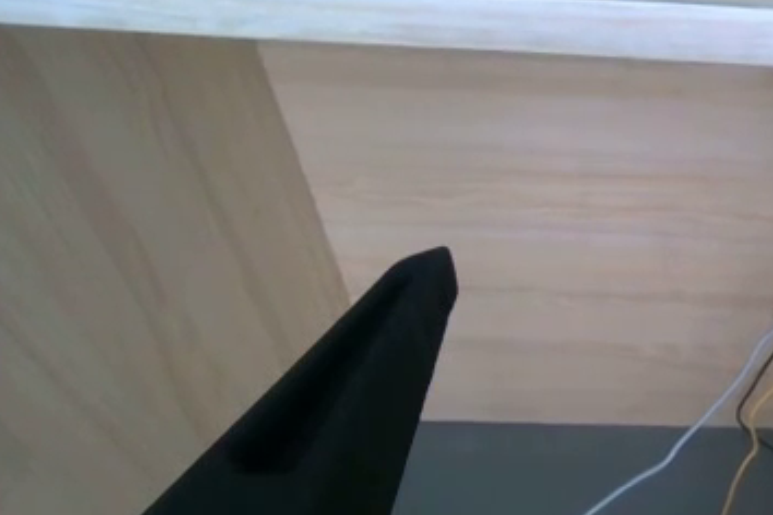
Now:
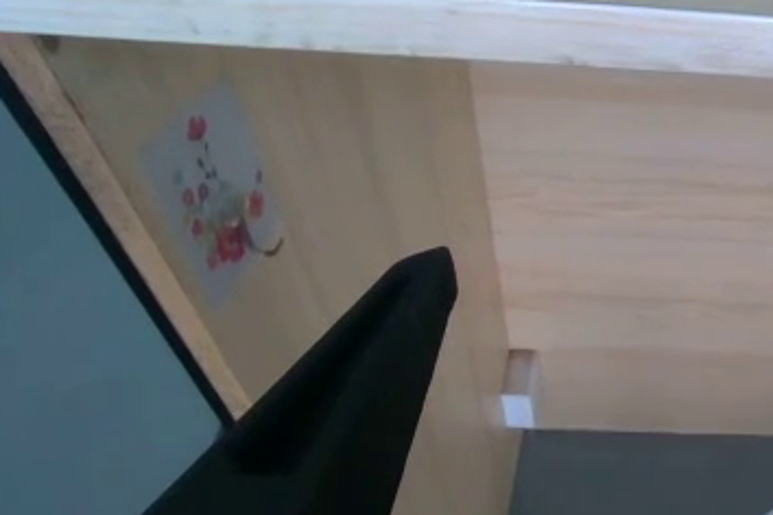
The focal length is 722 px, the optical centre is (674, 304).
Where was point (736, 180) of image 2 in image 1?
[544, 165]
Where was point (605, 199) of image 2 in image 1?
[421, 185]
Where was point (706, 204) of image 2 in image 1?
[520, 189]
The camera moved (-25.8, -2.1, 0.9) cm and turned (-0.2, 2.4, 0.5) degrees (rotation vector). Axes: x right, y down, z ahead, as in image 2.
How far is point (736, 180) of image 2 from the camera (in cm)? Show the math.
Same point in image 1: (544, 165)
Lens distortion: small
Without the rotation = (544, 165) rotated by (0.2, -2.4, -0.5) degrees = (511, 162)
Shift in x = 511 - 736 = -225 px
Pixels from centre = 511 - 674 = -163 px
Depth = (focal length * move right - pixels from centre * move ahead) / shift = (722 * (-25.8) - (-163) * 0.9) / (-225) = (-18627.6 - (-146.7)) / (-225) = -18480.9 / (-225) = 82.1 cm
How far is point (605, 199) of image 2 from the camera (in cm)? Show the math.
Same point in image 1: (421, 185)
Lens distortion: small
Without the rotation = (421, 185) rotated by (0.2, -2.4, -0.5) degrees = (385, 183)
Shift in x = 385 - 605 = -220 px
Pixels from centre = 385 - 674 = -289 px
Depth = (focal length * move right - pixels from centre * move ahead) / shift = (722 * (-25.8) - (-289) * 0.9) / (-220) = (-18627.6 - (-260.1)) / (-220) = -18367.5 / (-220) = 83.5 cm
